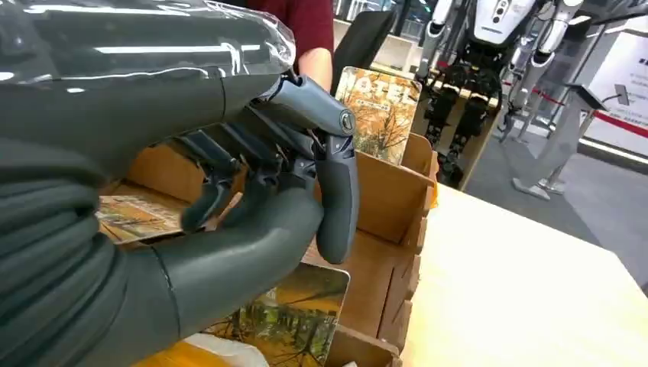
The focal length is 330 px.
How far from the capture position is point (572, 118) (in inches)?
97.02

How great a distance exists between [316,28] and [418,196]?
0.641 m

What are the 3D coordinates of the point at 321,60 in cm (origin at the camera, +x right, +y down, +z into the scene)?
(-0.4, -27.6, 73.0)

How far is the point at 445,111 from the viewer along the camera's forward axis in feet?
6.275

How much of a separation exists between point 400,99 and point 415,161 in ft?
0.139

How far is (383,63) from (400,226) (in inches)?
99.80

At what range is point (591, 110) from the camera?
242.8 cm

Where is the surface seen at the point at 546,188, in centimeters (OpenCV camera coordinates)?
(190.2, 2.6, 280.3)

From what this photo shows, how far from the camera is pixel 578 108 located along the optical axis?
2.433 m

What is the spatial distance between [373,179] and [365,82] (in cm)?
6.4

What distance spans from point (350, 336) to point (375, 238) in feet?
0.330

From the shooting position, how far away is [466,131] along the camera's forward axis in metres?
1.906

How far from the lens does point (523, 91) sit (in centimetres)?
168.1

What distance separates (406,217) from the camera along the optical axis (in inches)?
8.43

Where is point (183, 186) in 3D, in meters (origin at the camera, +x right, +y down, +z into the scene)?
(-0.090, 0.001, 0.215)

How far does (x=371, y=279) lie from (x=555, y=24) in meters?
1.899

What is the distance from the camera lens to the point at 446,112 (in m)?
1.917

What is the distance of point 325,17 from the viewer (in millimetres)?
748
